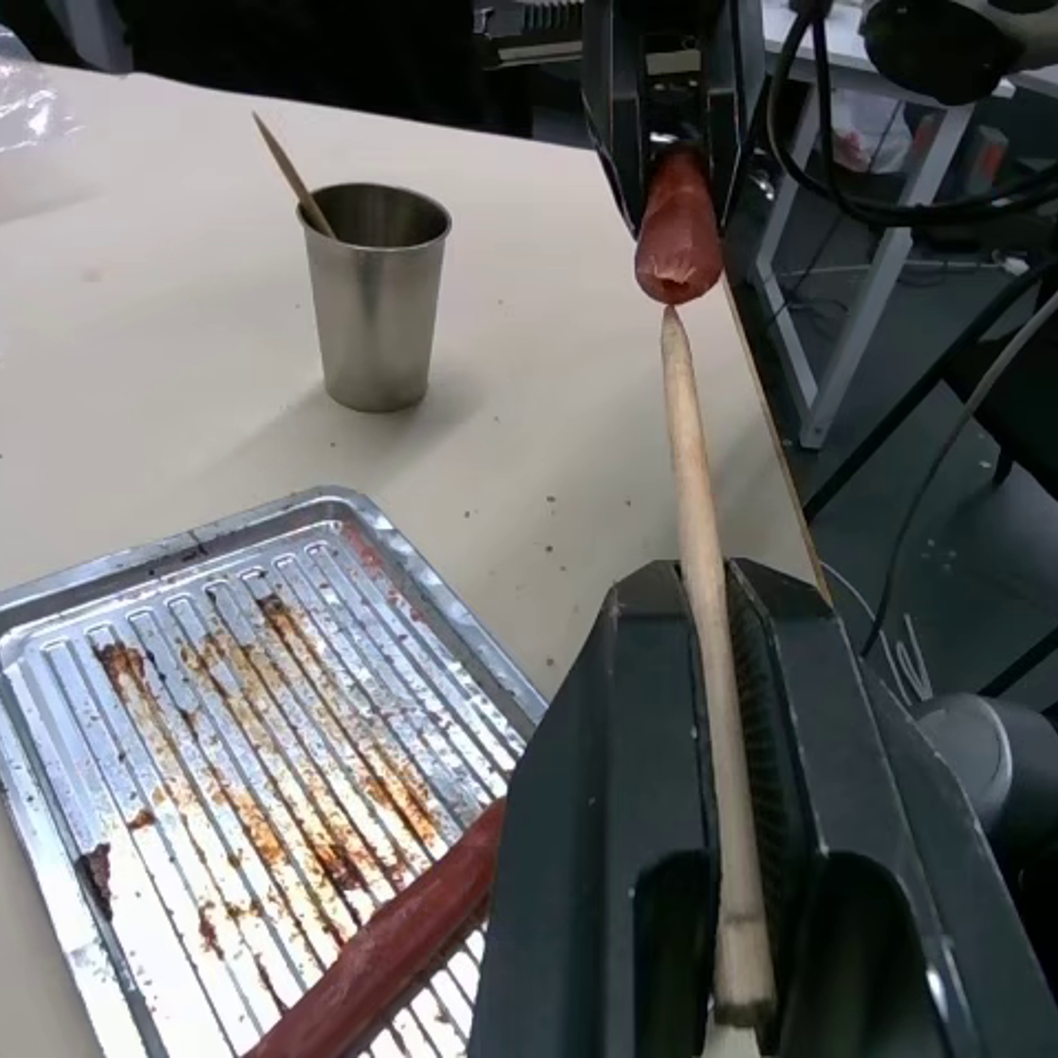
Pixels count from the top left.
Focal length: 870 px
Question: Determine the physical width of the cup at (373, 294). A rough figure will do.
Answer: 51 mm

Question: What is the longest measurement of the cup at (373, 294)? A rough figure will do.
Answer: 102 mm

